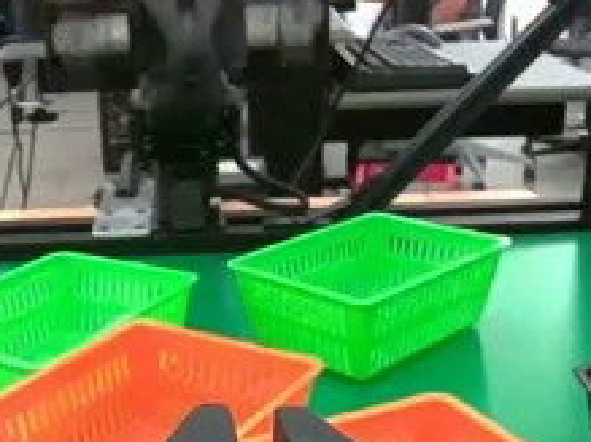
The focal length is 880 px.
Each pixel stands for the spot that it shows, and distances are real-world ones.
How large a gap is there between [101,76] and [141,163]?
20.4 centimetres

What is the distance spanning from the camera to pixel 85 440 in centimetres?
43.2

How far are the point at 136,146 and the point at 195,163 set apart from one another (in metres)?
0.054

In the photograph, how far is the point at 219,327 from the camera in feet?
1.978

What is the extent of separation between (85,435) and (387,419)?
16.3 cm

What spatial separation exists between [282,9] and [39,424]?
31.9 cm

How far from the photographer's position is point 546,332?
606mm

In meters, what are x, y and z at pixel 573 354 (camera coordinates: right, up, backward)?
(0.171, -0.085, -0.574)

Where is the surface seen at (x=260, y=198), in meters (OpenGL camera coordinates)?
(-0.036, 0.020, -0.820)

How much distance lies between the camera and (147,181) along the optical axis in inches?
32.93

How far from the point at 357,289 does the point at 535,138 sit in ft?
1.253

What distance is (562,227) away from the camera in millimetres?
827

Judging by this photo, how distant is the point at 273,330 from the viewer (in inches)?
22.56

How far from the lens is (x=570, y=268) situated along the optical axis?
72.4 cm

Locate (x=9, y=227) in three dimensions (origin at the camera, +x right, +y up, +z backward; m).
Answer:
(-0.263, -0.005, -0.777)

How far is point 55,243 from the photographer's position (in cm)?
74.3

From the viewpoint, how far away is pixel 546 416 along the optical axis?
0.496 metres
